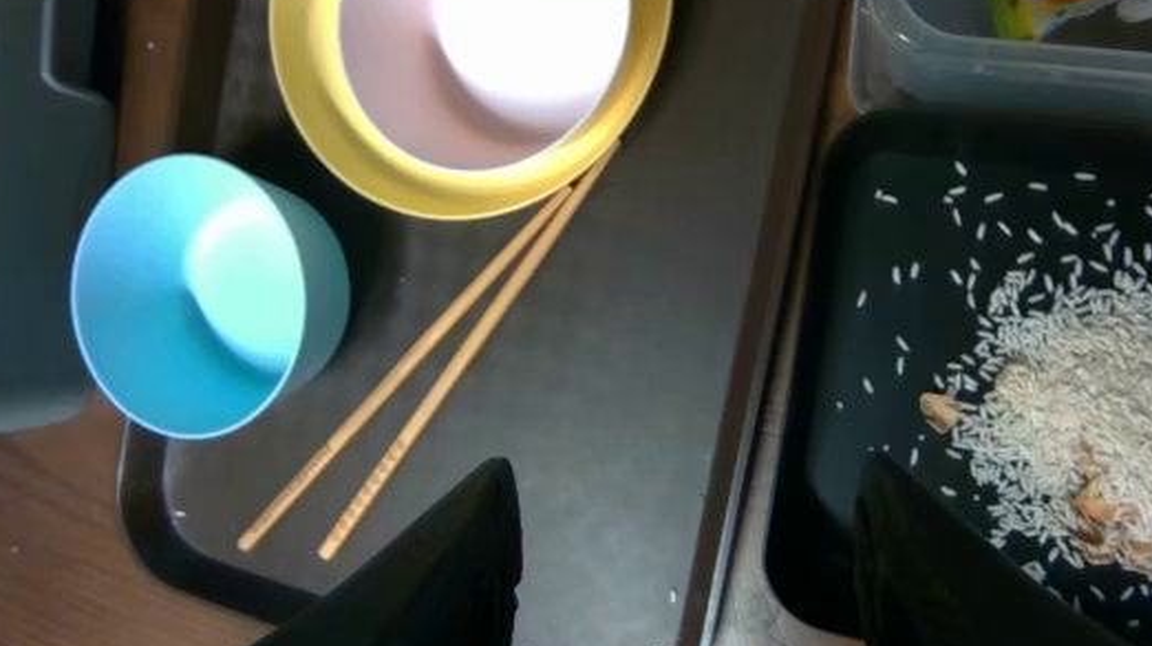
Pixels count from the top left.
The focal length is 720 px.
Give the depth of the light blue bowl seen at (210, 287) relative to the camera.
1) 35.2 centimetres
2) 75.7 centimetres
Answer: 1
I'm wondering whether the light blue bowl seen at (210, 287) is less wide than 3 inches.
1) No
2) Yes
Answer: 1
